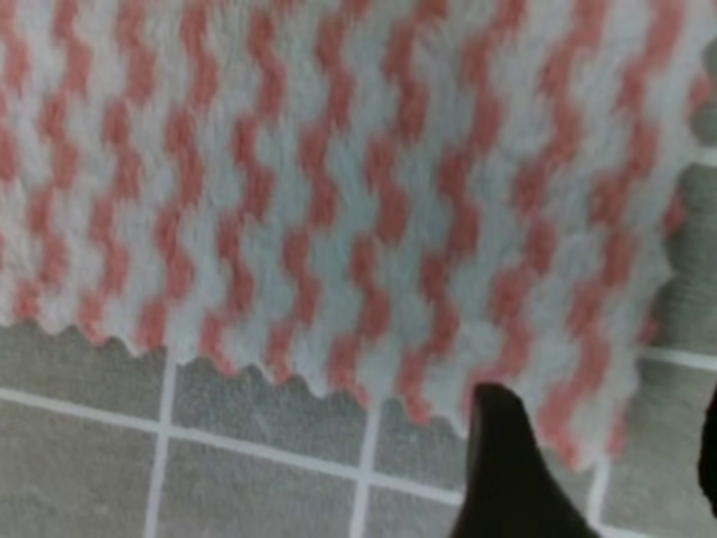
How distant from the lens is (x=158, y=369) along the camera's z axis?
6.25 inches

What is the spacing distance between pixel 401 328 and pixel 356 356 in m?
0.012

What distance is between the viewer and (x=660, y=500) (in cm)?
14.0

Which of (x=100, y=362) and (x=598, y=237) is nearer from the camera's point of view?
(x=598, y=237)

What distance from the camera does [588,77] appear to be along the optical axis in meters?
0.130

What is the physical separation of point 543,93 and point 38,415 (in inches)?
5.38

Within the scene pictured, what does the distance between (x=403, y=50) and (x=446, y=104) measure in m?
0.014

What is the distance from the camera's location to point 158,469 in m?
0.162

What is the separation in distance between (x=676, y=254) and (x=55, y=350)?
13.8 centimetres

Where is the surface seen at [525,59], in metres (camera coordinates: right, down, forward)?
(0.035, -0.044, 0.132)

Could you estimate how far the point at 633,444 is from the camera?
0.457ft

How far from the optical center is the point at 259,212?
147 millimetres

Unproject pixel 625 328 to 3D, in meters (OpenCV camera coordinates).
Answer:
(0.055, 0.008, 0.136)

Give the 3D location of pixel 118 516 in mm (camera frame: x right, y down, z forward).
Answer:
(-55, 55, 166)

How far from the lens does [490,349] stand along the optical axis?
14.1cm

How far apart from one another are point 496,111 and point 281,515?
100mm

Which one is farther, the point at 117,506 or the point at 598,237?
the point at 117,506

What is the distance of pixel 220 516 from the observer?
16.1 centimetres

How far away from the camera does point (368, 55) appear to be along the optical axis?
138mm

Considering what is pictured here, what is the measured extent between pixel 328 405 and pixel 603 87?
3.36 inches

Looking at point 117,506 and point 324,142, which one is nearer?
point 324,142
